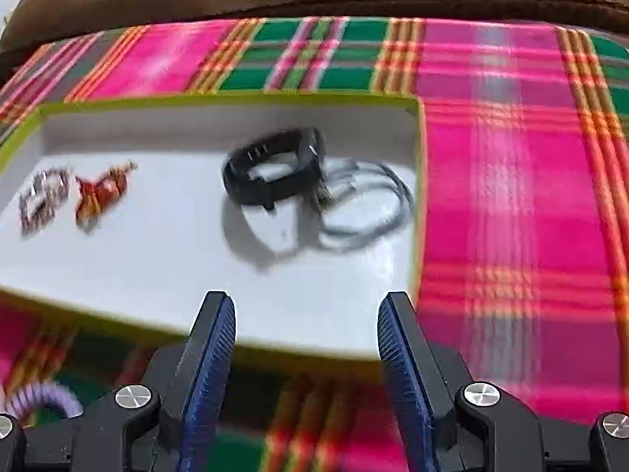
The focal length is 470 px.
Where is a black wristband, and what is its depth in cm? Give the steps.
Pixel: (304, 145)
Opposite edges: (226, 192), (323, 148)
Size in pixels = sqrt((323 - 226)^2 + (192 - 148)^2) = 107 px
Actual size: about 5.2 cm
Distance = focal length * actual size / size in pixels = 470 * 5.2 / 107 = 22.8 cm
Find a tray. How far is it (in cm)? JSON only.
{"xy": [172, 242], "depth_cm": 24.5}
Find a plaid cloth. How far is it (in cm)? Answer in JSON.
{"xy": [571, 276], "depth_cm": 19.3}
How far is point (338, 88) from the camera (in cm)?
31.9
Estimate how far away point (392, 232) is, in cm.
22.7
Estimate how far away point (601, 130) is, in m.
0.25
